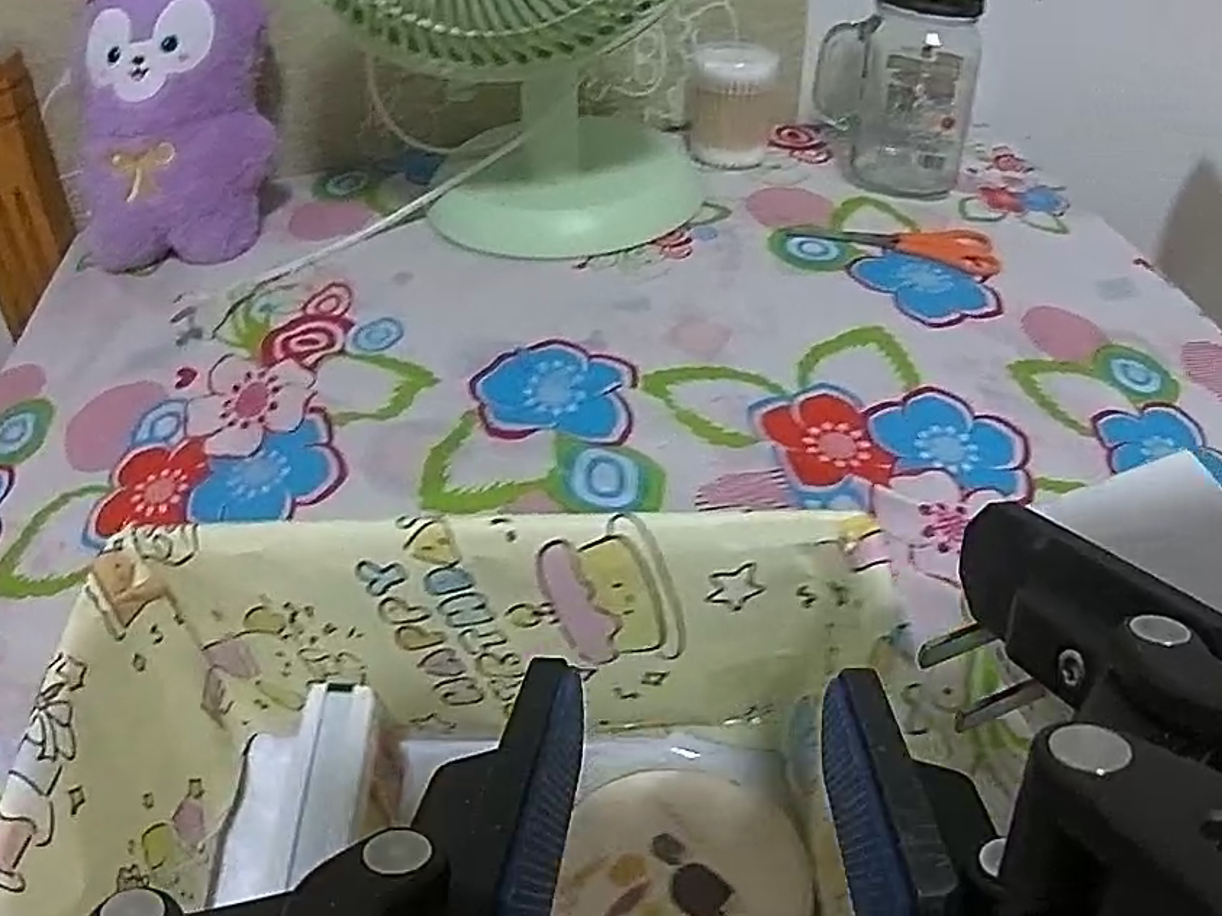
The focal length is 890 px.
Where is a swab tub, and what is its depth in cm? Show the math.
Pixel: (734, 105)
Edges: (684, 105), (783, 105)
Size in pixels = 783 − 684 = 99 px
Actual size ≈ 6.7 cm
Depth = focal length × actual size ÷ size in pixels = 890 × 6.7 ÷ 99 = 60.2 cm
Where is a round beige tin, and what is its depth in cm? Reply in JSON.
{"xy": [683, 877], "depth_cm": 22.0}
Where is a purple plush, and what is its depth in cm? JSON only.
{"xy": [176, 81], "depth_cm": 42.2}
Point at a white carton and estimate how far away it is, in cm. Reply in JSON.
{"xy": [313, 792], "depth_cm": 19.8}
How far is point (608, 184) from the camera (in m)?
0.511
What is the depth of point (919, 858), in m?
0.075
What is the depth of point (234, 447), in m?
0.364
